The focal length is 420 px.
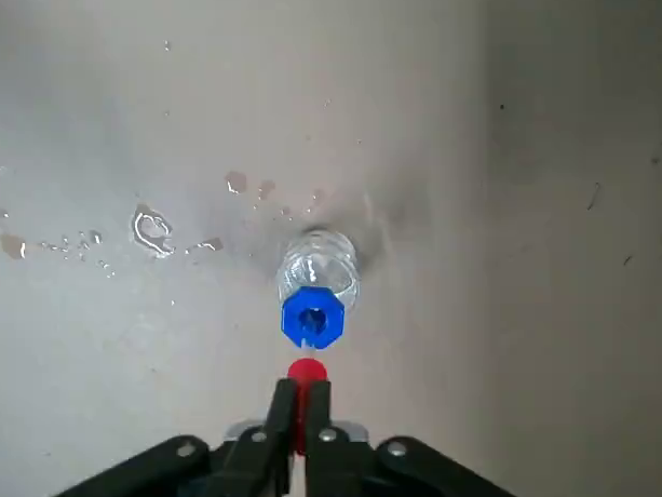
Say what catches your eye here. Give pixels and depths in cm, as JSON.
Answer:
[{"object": "small puddle", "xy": [151, 231], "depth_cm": 33.3}, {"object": "dropper bottle", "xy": [321, 262], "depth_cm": 27.1}, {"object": "blue neck collar", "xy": [312, 318], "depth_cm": 23.8}]

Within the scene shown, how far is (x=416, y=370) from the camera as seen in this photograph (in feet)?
1.172

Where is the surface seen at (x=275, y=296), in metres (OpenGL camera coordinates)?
(-0.045, -0.039, -0.344)

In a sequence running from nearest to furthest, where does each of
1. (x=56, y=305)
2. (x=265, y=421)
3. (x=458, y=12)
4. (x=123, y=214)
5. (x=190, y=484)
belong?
(x=190, y=484) < (x=265, y=421) < (x=458, y=12) < (x=123, y=214) < (x=56, y=305)

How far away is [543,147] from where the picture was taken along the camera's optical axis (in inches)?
11.90

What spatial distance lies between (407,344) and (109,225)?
0.262m

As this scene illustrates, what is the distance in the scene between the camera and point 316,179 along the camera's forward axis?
1.035 feet

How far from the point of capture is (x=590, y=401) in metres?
0.359

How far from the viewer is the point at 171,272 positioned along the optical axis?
0.342 meters

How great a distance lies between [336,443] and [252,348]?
26.6cm

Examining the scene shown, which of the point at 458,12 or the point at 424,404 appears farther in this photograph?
the point at 424,404

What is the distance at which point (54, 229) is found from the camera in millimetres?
335

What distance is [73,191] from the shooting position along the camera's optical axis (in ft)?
1.070

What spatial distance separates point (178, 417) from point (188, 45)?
314mm

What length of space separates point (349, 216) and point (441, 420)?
0.666 ft

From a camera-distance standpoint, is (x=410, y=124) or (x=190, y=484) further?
(x=410, y=124)

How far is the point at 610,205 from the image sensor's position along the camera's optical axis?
31.2 cm

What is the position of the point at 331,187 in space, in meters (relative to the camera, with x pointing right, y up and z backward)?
(0.000, 0.046, -0.317)
